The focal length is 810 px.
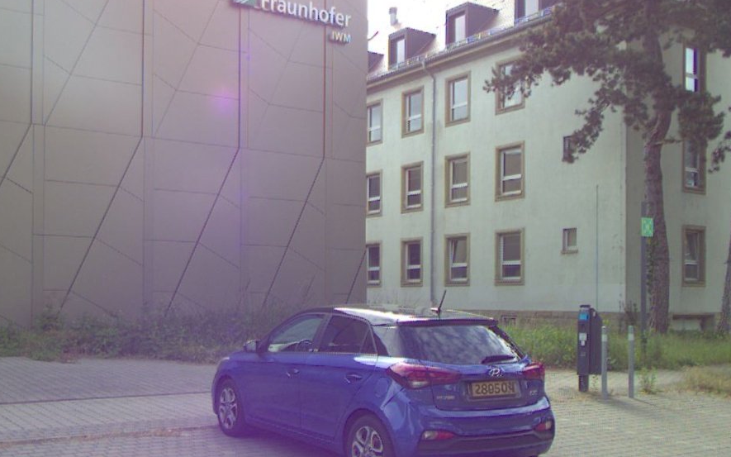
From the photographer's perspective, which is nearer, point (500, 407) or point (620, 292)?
point (500, 407)

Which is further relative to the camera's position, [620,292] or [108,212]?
[620,292]

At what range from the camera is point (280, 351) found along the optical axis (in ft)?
26.2

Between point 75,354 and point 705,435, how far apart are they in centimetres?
1073

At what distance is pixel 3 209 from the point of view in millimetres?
17172

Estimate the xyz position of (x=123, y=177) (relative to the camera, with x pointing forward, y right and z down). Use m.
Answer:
(18.99, -5.79, -1.21)

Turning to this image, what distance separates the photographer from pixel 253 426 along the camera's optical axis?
355 inches

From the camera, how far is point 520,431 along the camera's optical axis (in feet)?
23.0

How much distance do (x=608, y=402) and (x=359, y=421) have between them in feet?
21.6

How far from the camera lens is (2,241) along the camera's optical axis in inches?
675

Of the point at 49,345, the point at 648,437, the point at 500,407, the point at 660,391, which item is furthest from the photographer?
the point at 49,345

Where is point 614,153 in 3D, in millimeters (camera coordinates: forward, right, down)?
(31587, 8802, -2534)

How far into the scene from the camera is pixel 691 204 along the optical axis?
112 feet

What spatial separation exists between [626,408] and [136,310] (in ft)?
35.2

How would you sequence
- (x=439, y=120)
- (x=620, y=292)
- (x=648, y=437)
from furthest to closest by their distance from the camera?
(x=439, y=120), (x=620, y=292), (x=648, y=437)

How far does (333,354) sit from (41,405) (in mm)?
4503

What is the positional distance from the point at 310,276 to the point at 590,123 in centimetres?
1310

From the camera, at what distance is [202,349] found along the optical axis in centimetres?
1580

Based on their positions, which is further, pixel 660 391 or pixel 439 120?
pixel 439 120

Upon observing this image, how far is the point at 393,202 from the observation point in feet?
134

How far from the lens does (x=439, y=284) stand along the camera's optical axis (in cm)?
3788

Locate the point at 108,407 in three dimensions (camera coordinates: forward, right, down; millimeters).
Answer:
(9654, -3183, 2126)

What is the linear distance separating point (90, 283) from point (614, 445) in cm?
1307
